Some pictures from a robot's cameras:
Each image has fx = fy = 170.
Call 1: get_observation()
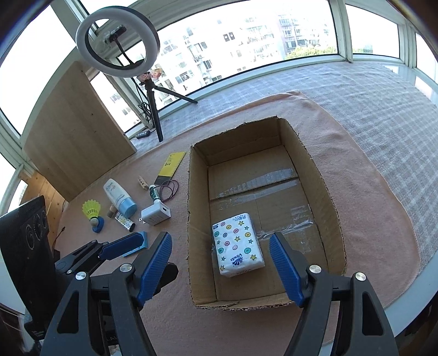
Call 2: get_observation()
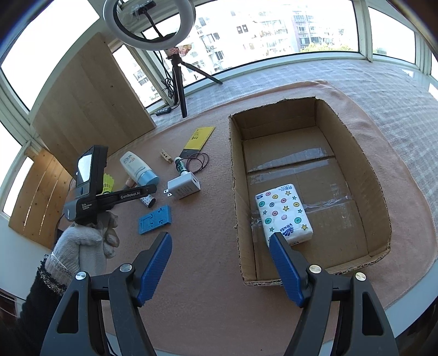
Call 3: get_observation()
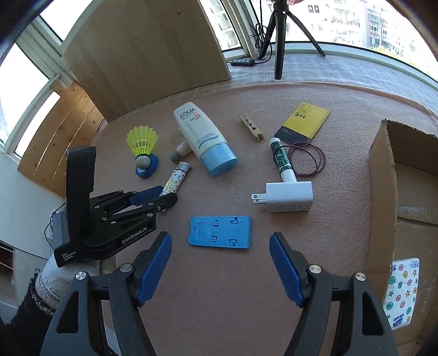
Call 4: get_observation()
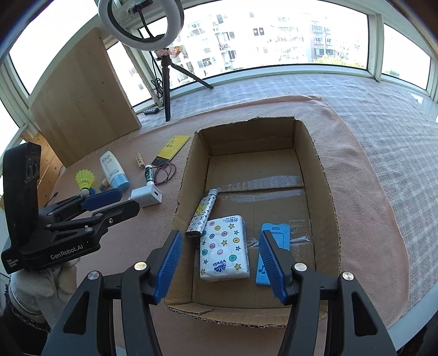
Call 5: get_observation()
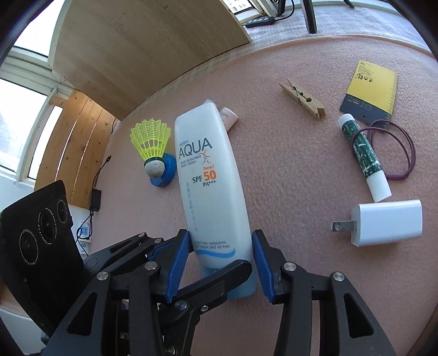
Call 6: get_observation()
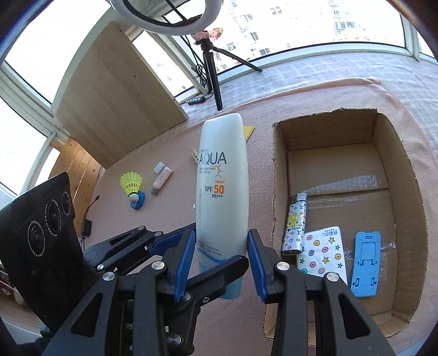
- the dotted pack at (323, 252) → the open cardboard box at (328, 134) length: 16 cm
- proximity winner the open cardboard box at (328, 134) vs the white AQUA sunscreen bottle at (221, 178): The white AQUA sunscreen bottle
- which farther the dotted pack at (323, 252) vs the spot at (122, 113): The spot at (122, 113)
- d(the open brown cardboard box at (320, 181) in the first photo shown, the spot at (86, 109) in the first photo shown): 64 cm
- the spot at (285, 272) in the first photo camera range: 8 cm
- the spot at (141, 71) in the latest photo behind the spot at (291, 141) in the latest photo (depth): 11 cm
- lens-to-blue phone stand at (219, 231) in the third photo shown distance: 19 cm
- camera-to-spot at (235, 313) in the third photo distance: 15 cm
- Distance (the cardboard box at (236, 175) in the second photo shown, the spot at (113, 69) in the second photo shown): 49 cm
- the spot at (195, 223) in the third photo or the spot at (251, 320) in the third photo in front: The spot at (251, 320) in the third photo
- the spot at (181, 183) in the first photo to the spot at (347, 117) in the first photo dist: 41 cm
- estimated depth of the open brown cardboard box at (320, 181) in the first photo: 18 cm
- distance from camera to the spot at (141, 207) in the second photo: 33 cm
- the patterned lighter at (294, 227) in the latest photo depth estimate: 17 cm
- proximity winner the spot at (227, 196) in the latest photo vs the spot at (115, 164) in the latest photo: The spot at (227, 196) in the latest photo
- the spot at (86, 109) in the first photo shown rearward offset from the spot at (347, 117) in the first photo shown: 9 cm
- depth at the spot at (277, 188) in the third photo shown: 16 cm
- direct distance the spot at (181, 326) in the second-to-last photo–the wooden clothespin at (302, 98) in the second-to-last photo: 19 cm
